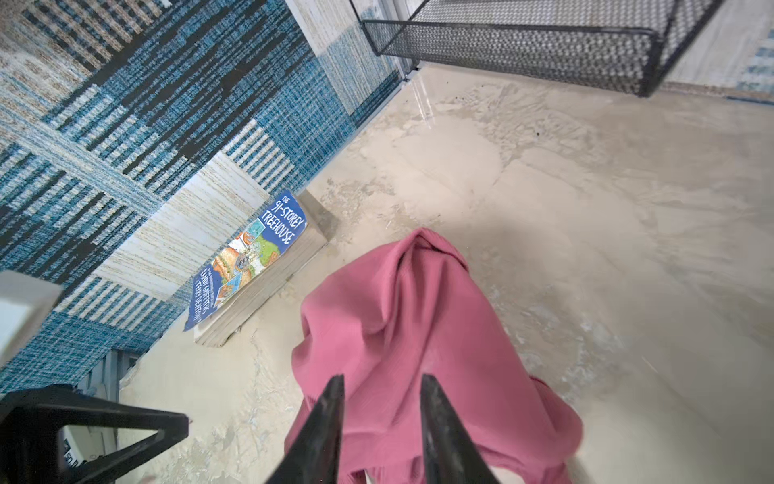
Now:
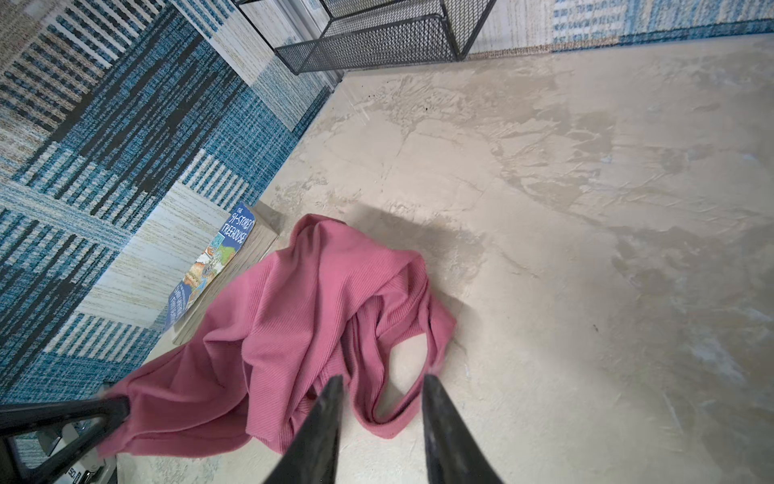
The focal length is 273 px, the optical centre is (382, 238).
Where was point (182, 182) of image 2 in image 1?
[225, 152]
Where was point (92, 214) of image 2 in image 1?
[125, 173]
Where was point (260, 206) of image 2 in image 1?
[307, 197]
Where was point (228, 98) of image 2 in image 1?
[291, 66]
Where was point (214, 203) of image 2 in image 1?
[255, 181]
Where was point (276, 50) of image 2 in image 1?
[363, 22]
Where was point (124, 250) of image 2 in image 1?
[153, 217]
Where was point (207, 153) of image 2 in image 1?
[258, 124]
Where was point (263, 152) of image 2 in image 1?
[315, 133]
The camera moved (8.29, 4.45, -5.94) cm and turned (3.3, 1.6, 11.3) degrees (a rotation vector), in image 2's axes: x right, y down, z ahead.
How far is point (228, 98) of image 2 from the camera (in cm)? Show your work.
In image 1: (291, 66)
Lens distortion: small, but non-square pixels can throw off triangulation
Depth ≈ 50.1 cm
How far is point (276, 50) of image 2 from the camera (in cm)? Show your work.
In image 1: (363, 22)
Lens distortion: small, but non-square pixels can throw off triangulation
Depth ≈ 42.0 cm
